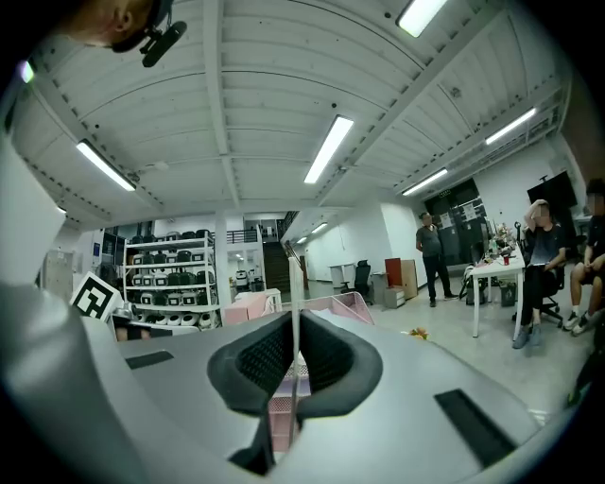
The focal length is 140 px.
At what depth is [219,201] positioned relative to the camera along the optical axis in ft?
9.945

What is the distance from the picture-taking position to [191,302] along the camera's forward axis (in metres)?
2.221

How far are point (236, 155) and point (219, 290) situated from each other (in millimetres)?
2597

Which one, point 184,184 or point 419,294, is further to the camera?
point 419,294

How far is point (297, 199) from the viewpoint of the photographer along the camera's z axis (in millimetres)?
3573

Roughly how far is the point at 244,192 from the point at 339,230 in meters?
3.164

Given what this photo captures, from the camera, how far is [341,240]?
460.5cm

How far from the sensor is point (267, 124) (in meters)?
1.479

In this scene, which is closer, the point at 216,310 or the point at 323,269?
the point at 216,310

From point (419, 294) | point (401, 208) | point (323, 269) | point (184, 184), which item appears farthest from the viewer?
point (323, 269)

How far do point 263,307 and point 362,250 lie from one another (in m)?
3.802

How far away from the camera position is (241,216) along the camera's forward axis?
639.6 cm

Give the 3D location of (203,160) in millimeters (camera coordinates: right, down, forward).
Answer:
(-1510, -1240, 1810)

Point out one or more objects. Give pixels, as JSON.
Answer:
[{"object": "notebook", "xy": [295, 277]}, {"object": "organizer", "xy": [347, 305]}]

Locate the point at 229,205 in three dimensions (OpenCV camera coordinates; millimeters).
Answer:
(-1668, -797, 3095)

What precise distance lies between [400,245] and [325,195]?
2.183 metres

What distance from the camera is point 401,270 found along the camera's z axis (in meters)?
2.674

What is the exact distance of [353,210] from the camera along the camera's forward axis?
13.308 ft
